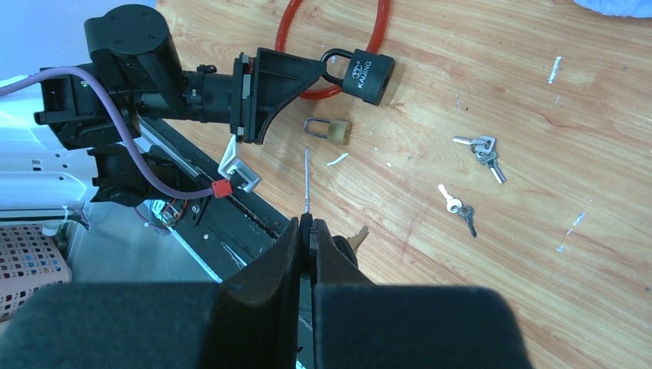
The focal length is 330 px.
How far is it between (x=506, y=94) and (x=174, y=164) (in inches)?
21.22

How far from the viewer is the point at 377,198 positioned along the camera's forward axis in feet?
1.324

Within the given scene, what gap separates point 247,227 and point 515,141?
38.0 centimetres

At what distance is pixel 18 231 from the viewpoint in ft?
2.625

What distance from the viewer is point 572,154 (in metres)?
0.304

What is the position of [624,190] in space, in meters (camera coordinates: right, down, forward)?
(0.261, 0.007, 0.284)

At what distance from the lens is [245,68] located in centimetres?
35.1

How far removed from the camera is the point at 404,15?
396mm

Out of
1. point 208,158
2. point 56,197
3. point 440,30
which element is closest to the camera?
point 440,30

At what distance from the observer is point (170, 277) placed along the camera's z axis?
0.608 m

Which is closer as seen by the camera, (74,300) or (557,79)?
(74,300)

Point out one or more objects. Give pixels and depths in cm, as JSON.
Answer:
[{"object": "thin key", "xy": [306, 179], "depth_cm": 45.3}]

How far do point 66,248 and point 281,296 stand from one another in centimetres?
101.9

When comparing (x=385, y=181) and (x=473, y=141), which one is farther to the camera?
(x=385, y=181)

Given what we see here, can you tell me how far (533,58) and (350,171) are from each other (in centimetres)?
22.8

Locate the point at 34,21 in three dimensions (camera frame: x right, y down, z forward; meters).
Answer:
(-0.521, -0.290, 0.591)

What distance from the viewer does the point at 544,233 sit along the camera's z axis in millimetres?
313

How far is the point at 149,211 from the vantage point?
25.72 inches
